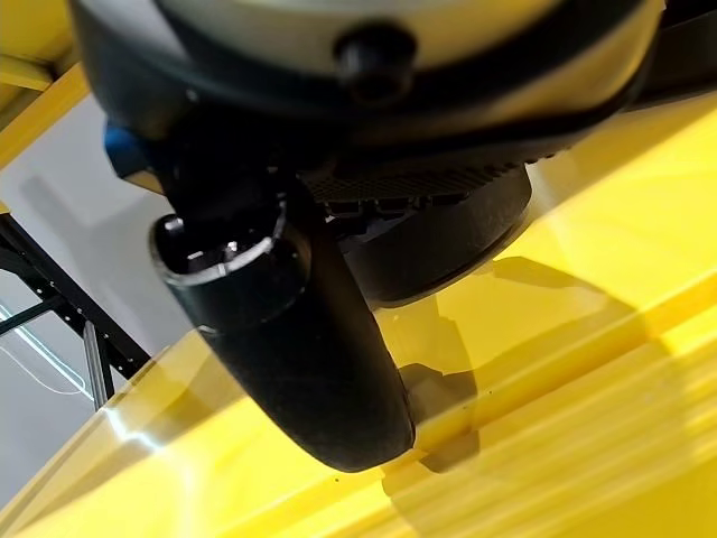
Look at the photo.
Q1. Which is closer to the camera if you compare the spot at <604, 277> and the spot at <456, 192>?
A1. The spot at <456, 192>.

Q2. How far does the camera sit from the spot at <238, 447>?
A2. 14.6 cm.

Q3. The spot at <601, 90> — depth?
A3. 5.4 cm.

Q4. For this image, determine the depth of the spot at <341, 370>.
A4. 6.4 cm.

Q5. Need to know if the spot at <580, 286> is further from the camera than the spot at <62, 307>.
A5. No.

